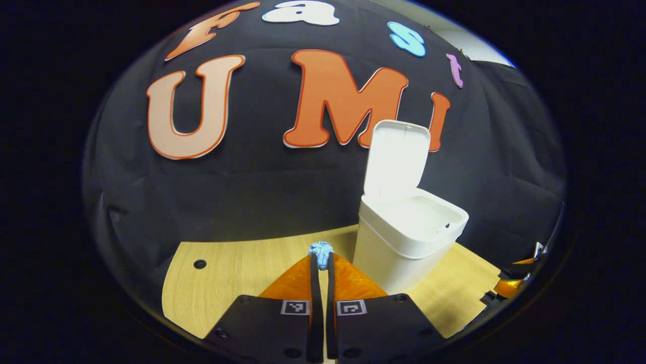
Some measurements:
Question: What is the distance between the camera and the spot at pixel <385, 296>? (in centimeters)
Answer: Its depth is about 6.0 cm.

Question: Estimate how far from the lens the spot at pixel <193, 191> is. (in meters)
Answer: 0.366 m from the camera.

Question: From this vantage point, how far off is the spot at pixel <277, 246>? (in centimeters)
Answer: The camera is 54.5 cm from the spot at pixel <277, 246>.

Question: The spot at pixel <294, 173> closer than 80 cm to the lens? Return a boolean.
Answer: true

